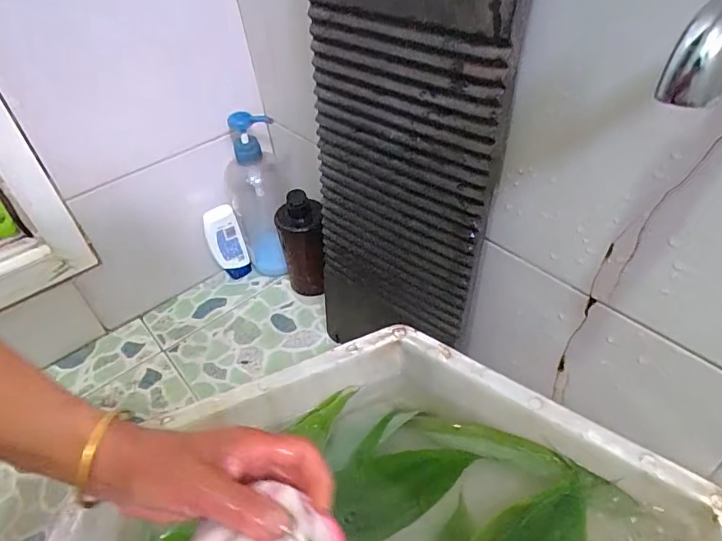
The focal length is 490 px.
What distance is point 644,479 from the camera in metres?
0.423

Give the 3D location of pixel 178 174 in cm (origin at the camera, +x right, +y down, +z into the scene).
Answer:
(-26.9, -14.2, 72.5)

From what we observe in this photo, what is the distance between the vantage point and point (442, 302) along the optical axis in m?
0.504

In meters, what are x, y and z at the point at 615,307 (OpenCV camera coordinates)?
(0.207, 0.030, 0.399)

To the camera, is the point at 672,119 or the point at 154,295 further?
the point at 154,295

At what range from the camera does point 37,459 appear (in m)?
0.294

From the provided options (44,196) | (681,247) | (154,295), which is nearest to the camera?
(681,247)

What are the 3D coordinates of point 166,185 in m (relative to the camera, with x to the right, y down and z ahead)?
(-0.293, -0.127, 0.740)

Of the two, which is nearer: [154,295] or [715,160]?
[715,160]

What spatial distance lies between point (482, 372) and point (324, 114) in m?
0.301

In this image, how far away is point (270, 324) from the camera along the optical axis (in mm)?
721

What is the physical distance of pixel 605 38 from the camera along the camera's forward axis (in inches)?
13.62

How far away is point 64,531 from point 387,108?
449 mm

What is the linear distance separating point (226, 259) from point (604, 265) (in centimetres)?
55.8

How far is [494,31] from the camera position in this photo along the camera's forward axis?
325 millimetres

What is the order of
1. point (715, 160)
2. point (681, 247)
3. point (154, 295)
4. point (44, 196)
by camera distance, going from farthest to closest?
point (154, 295), point (44, 196), point (681, 247), point (715, 160)

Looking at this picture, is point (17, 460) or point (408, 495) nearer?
point (17, 460)

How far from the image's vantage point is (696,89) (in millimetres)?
169

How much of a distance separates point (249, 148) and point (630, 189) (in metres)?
0.485

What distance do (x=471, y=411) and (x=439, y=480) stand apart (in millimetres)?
75

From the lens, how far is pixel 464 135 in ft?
1.259

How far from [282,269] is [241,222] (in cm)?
10.9

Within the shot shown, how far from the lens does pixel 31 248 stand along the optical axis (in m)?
0.642
